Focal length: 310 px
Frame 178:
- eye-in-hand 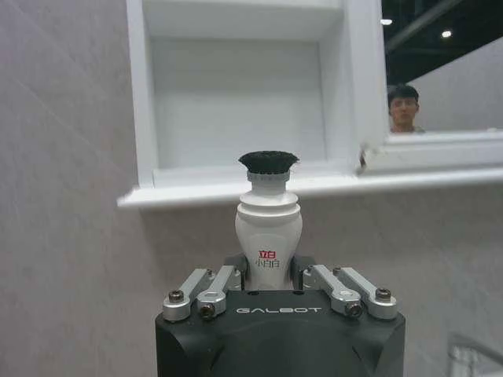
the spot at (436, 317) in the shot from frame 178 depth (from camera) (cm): 54.1
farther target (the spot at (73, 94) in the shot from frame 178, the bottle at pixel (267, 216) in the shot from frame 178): spot at (73, 94) in the shot from frame 178
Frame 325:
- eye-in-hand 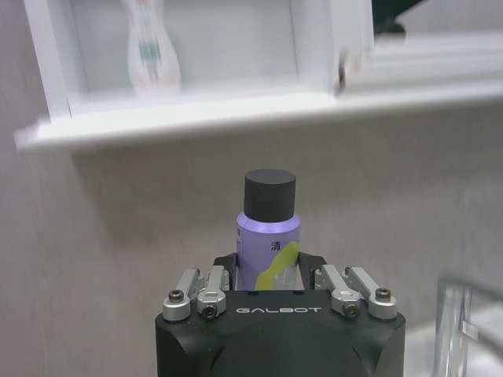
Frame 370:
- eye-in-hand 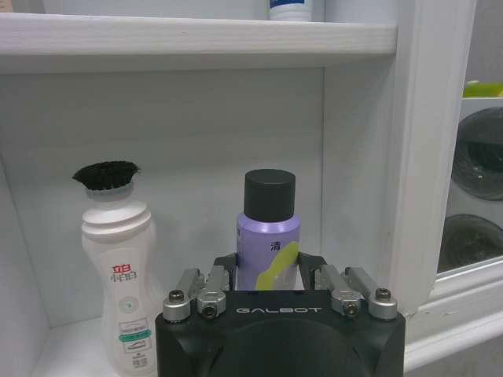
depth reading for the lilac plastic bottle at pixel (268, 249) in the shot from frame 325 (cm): 19.0
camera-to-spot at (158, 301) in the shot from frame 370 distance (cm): 19.9
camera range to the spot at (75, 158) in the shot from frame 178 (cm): 42.1
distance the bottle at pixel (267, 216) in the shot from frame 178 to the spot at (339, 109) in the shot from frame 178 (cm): 32.3
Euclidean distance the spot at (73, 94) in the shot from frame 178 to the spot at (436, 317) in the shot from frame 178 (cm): 68.3
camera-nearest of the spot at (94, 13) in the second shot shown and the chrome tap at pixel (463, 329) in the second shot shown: spot at (94, 13) in the second shot shown
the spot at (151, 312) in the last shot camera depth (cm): 19.2
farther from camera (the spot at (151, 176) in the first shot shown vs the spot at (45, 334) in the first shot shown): spot at (45, 334) in the first shot shown
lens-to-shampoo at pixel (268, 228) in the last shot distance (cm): 18.4
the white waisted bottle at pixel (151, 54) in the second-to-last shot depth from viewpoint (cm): 32.6
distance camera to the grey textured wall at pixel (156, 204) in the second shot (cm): 40.6
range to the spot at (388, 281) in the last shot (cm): 23.0
